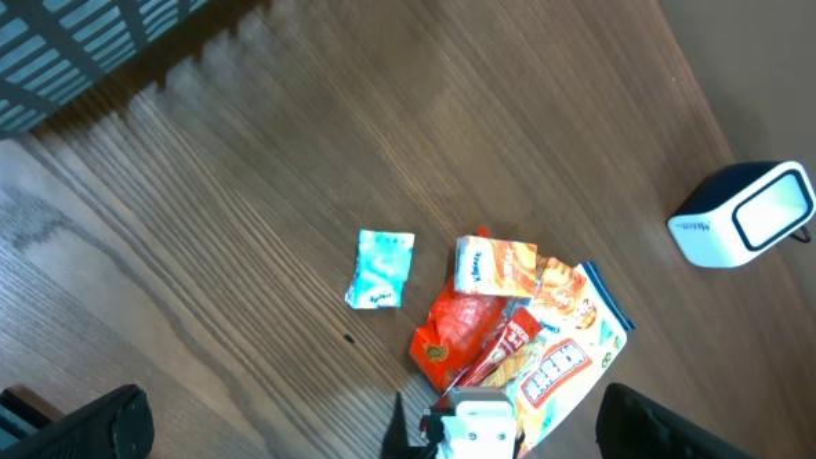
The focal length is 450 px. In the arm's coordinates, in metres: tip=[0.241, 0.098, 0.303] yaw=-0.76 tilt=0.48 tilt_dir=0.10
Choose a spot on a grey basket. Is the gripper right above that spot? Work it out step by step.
Grey basket: pixel (22, 50)
Where the gripper would land: (257, 253)
Error right in the image ≈ -0.113 m
Error up in the image ≈ 0.112 m
Image right, in the arm's axes = (cos(yaw), sin(yaw)) = (cos(-0.76), sin(-0.76)) = (0.725, -0.689)
Image up, in the arm's axes = (-sin(yaw), cos(yaw)) = (0.689, 0.725)
Move = error right * image right + error up * image up = -0.113 * (0.725, -0.689) + 0.112 * (0.689, 0.725) = (-0.005, 0.159) m
Goal = tip + move = (0.241, 0.098) + (-0.005, 0.159) = (0.236, 0.257) m
Distance to move = sqrt((-0.005)^2 + 0.159^2) = 0.159 m
Lined up (within 0.02 m)? 0.159 >= 0.02, so no
